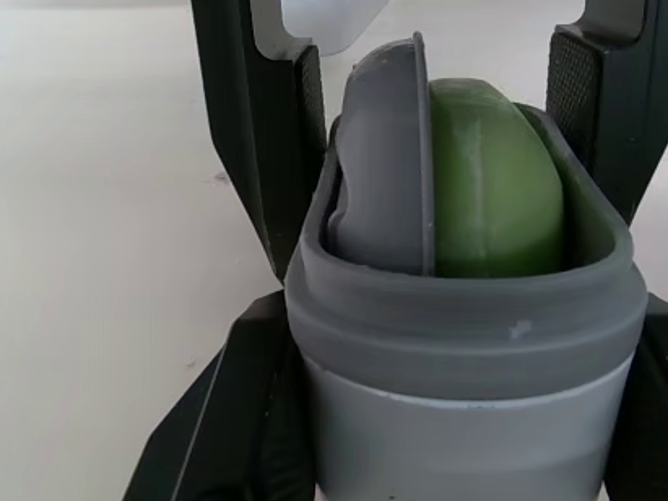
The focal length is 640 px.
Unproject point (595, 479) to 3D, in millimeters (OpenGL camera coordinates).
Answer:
(33, -29, -77)

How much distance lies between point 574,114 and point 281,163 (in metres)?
0.050

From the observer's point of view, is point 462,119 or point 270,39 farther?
point 270,39

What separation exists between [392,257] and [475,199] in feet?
0.036

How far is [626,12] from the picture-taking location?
95mm

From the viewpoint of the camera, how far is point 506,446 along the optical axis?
65 mm

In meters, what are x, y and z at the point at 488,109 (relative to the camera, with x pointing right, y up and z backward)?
(0.018, 0.017, -0.075)

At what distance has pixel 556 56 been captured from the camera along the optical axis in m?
0.112

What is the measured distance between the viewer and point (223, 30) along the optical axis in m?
0.099

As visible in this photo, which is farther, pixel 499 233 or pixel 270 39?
pixel 270 39

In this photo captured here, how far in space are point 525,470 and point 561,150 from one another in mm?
46

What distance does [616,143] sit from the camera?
0.322ft

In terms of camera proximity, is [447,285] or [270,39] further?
[270,39]

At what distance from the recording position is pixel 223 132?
10.6cm

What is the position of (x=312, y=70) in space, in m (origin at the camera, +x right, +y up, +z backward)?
(-0.003, 0.030, -0.108)

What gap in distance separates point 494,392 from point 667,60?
0.063 meters

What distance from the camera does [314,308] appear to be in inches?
2.70

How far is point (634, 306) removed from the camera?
0.214 ft

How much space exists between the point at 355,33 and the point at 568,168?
0.671 ft

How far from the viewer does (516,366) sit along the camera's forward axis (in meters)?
0.061
